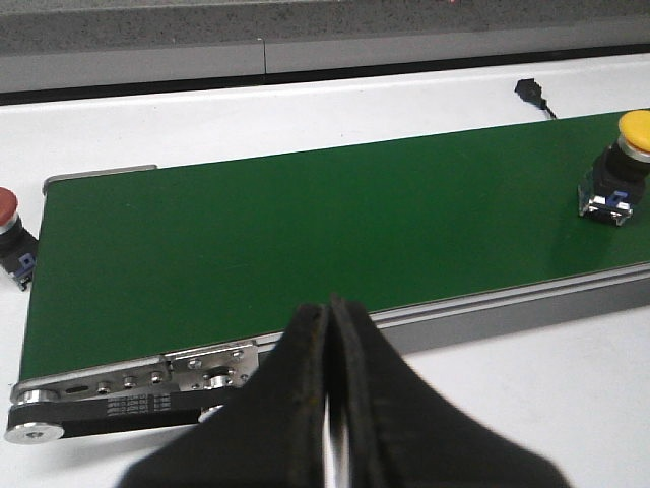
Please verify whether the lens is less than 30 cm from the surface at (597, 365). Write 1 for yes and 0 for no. 0
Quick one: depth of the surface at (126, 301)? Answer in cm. 30
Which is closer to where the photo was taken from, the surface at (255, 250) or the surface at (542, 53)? surface at (255, 250)
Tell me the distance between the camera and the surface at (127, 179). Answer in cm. 36
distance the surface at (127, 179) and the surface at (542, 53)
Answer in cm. 51
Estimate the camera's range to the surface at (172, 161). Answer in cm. 47
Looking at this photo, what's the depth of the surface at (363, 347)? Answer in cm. 9
